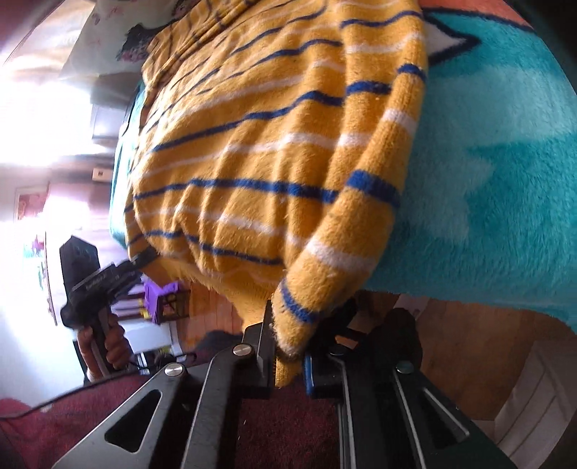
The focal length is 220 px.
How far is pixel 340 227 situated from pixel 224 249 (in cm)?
6.7

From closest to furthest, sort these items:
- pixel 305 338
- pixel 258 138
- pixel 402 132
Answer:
1. pixel 402 132
2. pixel 305 338
3. pixel 258 138

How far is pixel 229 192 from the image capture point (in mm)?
107

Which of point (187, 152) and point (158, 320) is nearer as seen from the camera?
point (187, 152)

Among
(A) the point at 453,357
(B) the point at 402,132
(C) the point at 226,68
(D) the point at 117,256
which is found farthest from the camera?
(D) the point at 117,256

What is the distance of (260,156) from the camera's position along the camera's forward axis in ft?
0.306

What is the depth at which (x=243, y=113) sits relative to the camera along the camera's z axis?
0.103 m

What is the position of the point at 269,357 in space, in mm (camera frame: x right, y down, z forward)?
(-6, 41, 76)

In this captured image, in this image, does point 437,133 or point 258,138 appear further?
point 258,138

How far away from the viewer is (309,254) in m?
0.070

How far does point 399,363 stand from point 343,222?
0.178 feet

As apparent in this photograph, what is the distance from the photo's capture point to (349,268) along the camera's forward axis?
0.207ft

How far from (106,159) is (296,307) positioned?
4.789 feet

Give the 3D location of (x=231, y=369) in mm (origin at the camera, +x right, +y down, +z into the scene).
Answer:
(-18, 41, 65)

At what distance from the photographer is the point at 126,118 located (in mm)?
449

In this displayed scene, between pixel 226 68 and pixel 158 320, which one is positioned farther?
pixel 158 320

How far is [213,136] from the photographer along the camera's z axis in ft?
0.396

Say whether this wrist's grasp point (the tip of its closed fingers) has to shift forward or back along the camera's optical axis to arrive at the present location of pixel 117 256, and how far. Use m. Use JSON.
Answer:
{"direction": "forward", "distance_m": 1.407}

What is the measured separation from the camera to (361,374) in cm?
6.2

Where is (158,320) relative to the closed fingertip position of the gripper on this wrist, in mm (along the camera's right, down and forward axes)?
(-1069, 573, 1457)

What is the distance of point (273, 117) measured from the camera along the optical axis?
9.0 centimetres

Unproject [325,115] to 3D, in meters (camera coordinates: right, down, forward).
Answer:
(0.015, -0.050, 0.073)

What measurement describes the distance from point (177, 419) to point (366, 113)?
4.50 inches

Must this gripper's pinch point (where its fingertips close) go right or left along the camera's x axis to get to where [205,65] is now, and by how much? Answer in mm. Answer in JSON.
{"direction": "left", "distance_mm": 75}

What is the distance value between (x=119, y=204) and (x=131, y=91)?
0.459 metres

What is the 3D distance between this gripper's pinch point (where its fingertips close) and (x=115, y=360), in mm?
298

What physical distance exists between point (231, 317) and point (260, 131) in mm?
1409
